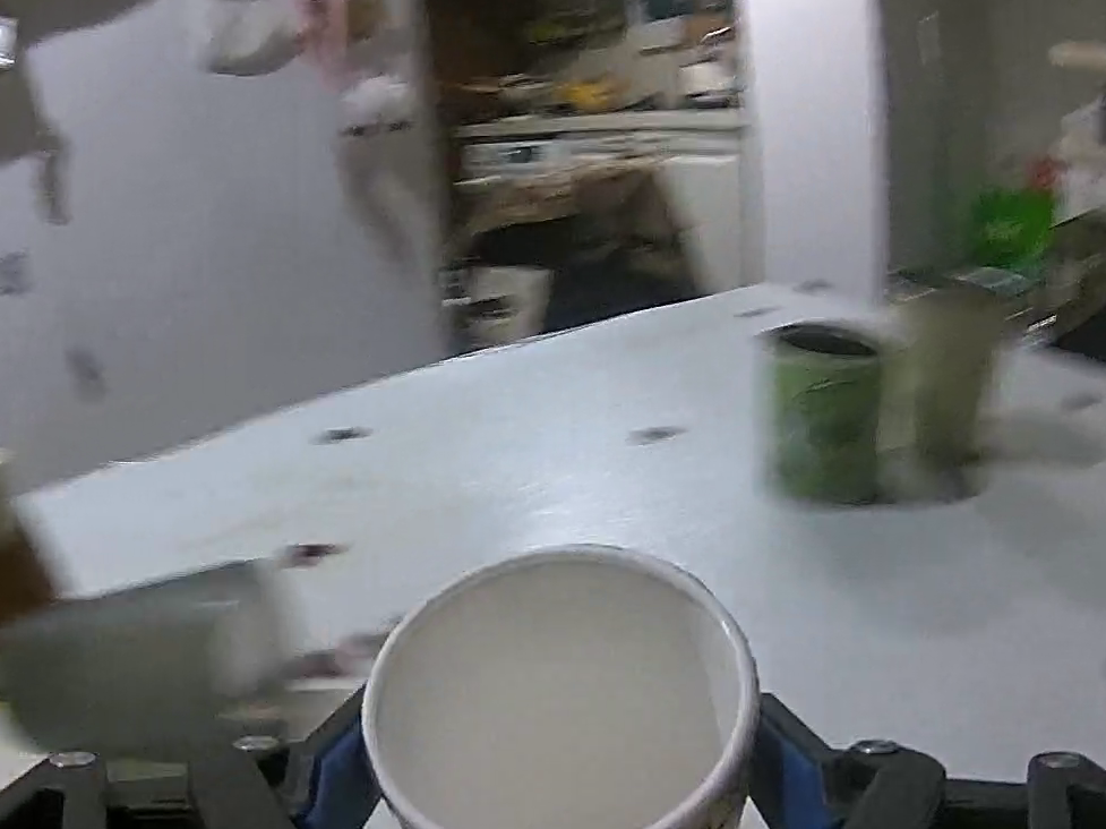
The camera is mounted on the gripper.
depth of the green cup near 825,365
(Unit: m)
Around 0.406 metres.
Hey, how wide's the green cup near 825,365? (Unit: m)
Looks like 0.057 metres.
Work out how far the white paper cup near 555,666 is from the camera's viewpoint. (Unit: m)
The depth is 0.136 metres.
